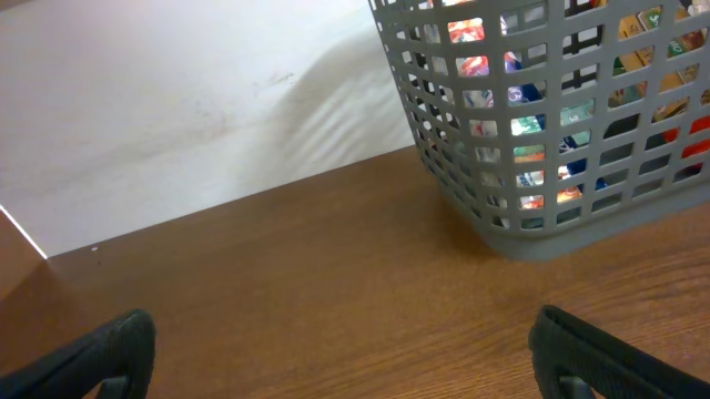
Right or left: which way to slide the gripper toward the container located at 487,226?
right
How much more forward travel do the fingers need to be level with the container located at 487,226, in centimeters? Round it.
22 cm
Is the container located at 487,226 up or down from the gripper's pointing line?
down
